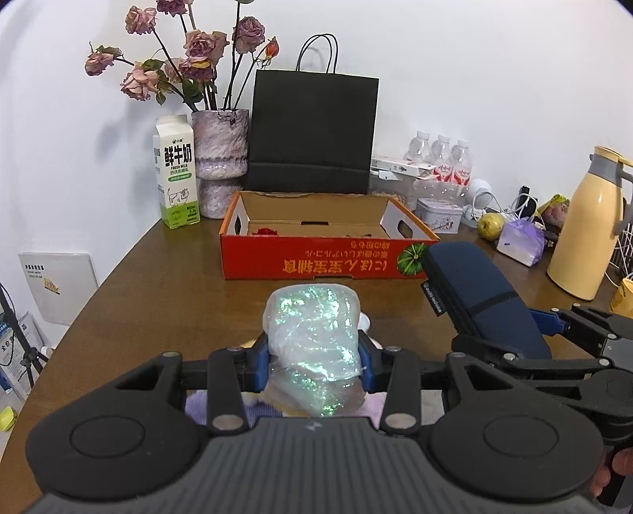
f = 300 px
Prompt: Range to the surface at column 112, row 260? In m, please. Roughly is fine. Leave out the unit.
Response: 0.78

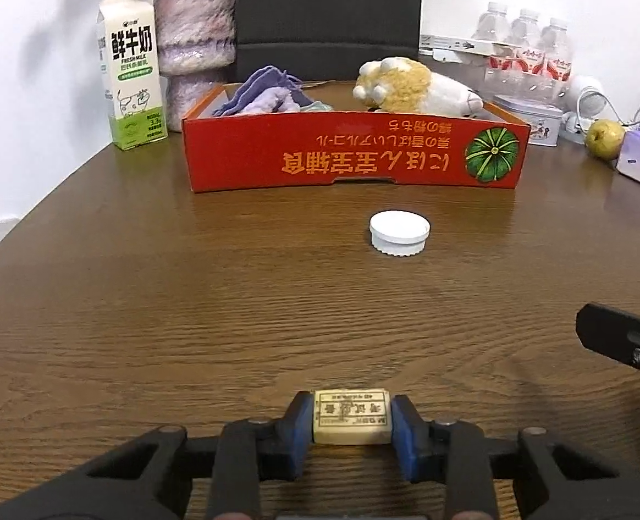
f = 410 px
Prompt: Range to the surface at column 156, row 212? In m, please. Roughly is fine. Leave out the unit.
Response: 0.35

